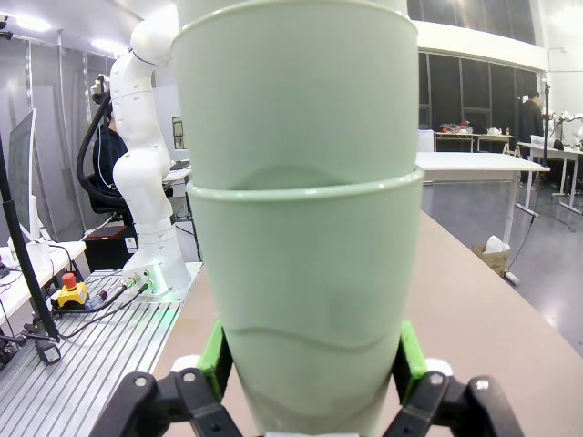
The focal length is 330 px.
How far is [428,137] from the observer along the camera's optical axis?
4.764 metres

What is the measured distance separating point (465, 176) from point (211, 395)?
195.6 centimetres

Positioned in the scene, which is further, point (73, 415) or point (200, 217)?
point (73, 415)

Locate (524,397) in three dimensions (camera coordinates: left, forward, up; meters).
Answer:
(-0.276, 0.281, -0.198)

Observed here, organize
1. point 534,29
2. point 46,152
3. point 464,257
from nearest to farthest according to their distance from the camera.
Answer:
point 464,257 → point 46,152 → point 534,29

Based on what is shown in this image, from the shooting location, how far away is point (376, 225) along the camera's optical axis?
0.072 meters

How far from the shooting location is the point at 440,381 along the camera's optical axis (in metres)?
0.085

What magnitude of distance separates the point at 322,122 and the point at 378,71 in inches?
0.67

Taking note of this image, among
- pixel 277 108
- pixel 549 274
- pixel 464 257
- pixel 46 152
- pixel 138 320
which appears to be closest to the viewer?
pixel 277 108

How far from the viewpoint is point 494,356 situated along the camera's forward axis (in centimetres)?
35.8

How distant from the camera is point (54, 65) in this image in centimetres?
277.4

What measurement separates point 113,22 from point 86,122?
1418 millimetres

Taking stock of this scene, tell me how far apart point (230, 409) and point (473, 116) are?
7.190 metres

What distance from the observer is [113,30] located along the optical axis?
319.5cm

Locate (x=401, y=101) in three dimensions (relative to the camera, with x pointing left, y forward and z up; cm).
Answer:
(-2.5, 6.7, 2.9)

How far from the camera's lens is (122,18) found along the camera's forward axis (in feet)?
9.675

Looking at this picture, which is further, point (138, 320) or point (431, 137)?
point (431, 137)

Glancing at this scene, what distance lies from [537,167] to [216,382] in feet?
7.755

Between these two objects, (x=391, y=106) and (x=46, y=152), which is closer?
(x=391, y=106)

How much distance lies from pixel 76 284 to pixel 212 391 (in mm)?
950

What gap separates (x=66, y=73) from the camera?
10.097 ft

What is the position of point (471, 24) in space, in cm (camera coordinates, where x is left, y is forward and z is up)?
(-367.2, 499.7, 421.9)

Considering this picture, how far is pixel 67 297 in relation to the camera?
759mm
